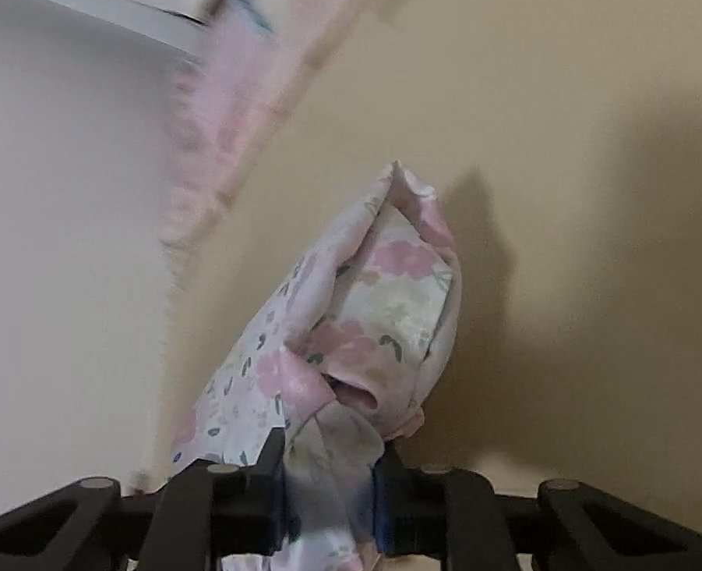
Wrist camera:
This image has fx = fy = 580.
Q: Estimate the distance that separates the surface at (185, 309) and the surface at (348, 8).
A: 33.8 centimetres
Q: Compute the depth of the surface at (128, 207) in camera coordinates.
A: 69.1 centimetres
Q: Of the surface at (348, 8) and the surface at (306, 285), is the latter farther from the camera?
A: no
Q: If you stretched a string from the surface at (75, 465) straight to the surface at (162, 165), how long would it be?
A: 41.9 centimetres
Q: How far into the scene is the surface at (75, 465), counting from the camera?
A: 50.5 centimetres
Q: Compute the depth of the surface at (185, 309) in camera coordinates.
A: 58.6 centimetres
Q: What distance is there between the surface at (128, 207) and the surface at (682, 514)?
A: 69.5 centimetres
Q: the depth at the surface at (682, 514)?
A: 11.2 centimetres
